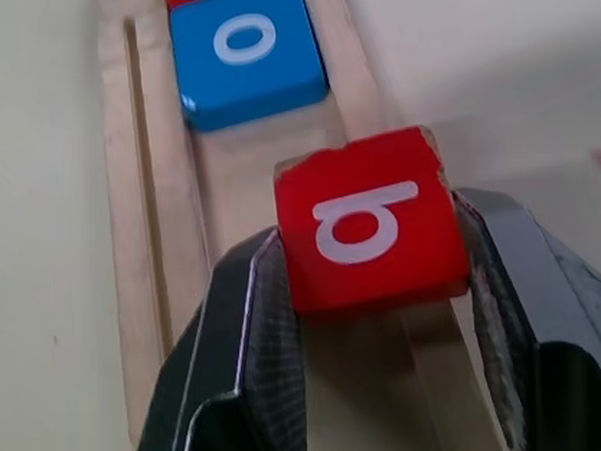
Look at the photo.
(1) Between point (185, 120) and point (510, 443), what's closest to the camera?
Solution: point (510, 443)
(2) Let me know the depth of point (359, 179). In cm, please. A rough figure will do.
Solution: 10
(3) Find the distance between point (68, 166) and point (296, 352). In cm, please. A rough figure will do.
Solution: 7
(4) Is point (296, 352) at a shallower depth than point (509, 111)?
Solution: Yes.
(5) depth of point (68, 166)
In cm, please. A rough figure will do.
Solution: 12
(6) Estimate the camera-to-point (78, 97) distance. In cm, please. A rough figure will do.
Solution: 13
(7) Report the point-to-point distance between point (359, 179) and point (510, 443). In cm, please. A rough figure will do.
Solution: 5
